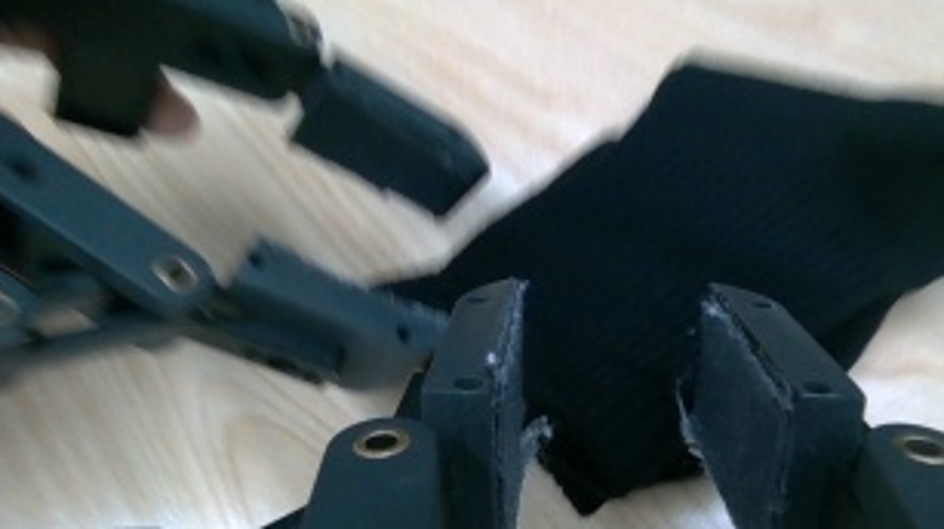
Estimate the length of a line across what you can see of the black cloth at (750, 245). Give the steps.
True span ≈ 7.9 cm
Edges: (647, 108), (827, 349)
Span in pixels = √((827 − 647)² + (349 − 108)²) = 301 px
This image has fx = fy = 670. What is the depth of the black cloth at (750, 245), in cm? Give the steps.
Depth = focal length × true span ÷ span in pixels = 670 × 7.9 ÷ 301 = 17.6 cm
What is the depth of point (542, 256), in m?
0.161
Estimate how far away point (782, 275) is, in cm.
15.5
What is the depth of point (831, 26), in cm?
23.0
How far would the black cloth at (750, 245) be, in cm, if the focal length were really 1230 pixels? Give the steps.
Depth = focal length × true span ÷ span in pixels = 1230 × 7.9 ÷ 301 = 32.3 cm
